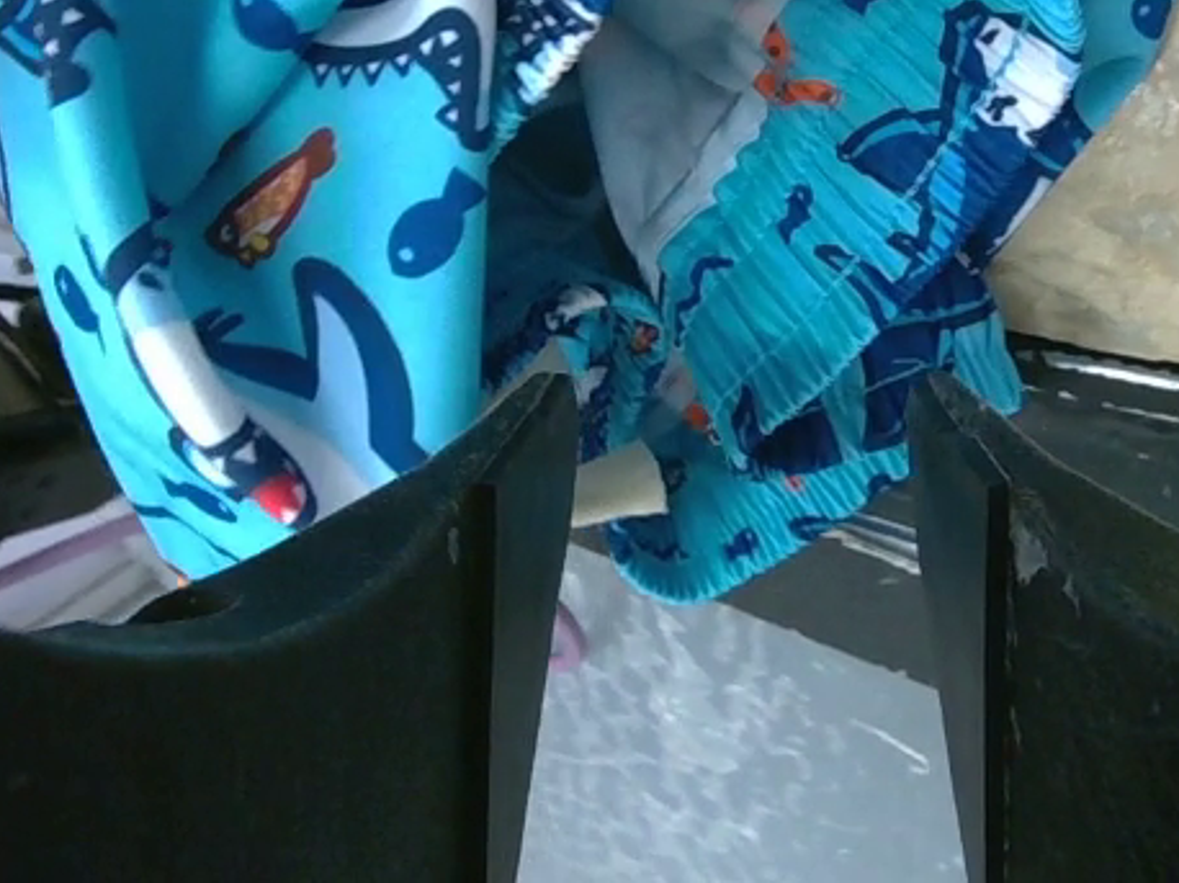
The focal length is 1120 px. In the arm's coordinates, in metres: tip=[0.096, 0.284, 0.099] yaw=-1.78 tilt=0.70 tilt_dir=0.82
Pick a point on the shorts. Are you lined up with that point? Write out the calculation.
Shorts: pixel (853, 191)
Going straight down, the gripper lands at: (902, 262)
Offset right in the image ~ -0.011 m
Offset up in the image ~ 0.009 m
Image right, in the arm's axes = (cos(yaw), sin(yaw)) = (cos(-1.78), sin(-1.78)) = (-0.208, -0.978)
Image up, in the arm's axes = (-sin(yaw), cos(yaw)) = (0.978, -0.208)
Move = offset right * image right + offset up * image up = -0.011 * (-0.208, -0.978) + 0.009 * (0.978, -0.208) = (0.011, 0.009) m
Target = tip + move = (0.096, 0.284) + (0.011, 0.009) = (0.107, 0.293) m
Distance to move = sqrt(0.011**2 + 0.009**2) = 0.014 m
Lined up (within 0.02 m)? 0.014 < 0.02, so yes
